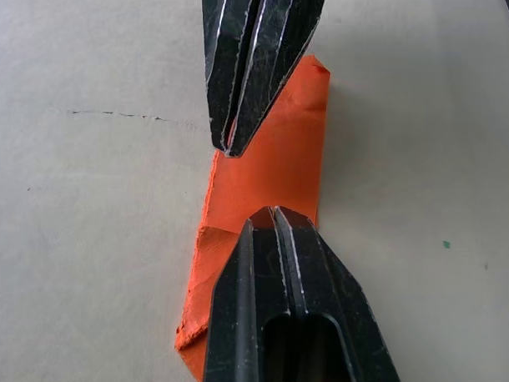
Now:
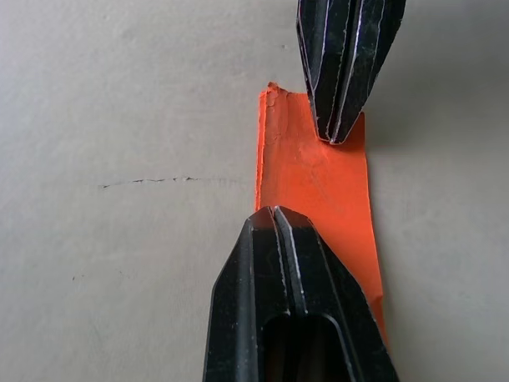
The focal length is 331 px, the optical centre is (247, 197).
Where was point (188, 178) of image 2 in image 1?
[157, 118]
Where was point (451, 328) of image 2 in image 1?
[376, 280]
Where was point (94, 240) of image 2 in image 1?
[56, 158]
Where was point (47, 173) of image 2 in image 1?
[17, 91]
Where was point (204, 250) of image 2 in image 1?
[162, 183]
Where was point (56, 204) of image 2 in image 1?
[22, 120]
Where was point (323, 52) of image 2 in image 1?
moved
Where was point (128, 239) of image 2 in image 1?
[89, 162]
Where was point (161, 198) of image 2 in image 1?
[128, 131]
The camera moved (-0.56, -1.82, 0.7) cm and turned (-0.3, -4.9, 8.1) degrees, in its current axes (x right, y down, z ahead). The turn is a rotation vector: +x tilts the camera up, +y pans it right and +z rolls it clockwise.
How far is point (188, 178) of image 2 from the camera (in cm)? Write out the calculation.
In image 1: (157, 118)
Lens distortion: small
Without the rotation = (157, 118) rotated by (0.3, 4.9, -8.1) degrees = (177, 129)
Shift in y = 129 - 178 = -49 px
Pixels from centre = 129 - 197 = -68 px
Depth = (focal length * move down - pixels from centre * move ahead) / shift = (331 * (-1.82) - (-68) * 0.7) / (-49) = (-602.42 - (-47.6)) / (-49) = -554.82 / (-49) = 11.3 cm
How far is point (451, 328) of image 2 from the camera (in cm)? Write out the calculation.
In image 1: (376, 280)
Lens distortion: small
Without the rotation = (376, 280) rotated by (0.3, 4.9, -8.1) degrees = (420, 260)
Shift in y = 260 - 328 = -68 px
Pixels from centre = 260 - 197 = 63 px
Depth = (focal length * move down - pixels from centre * move ahead) / shift = (331 * (-1.82) - 63 * 0.7) / (-68) = (-602.42 - 44.1) / (-68) = -646.52 / (-68) = 9.5 cm
